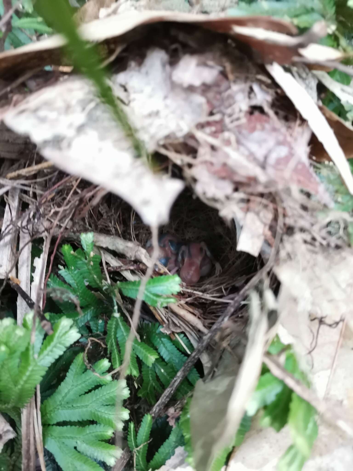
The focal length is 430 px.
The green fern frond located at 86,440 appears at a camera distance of 20 centimetres.
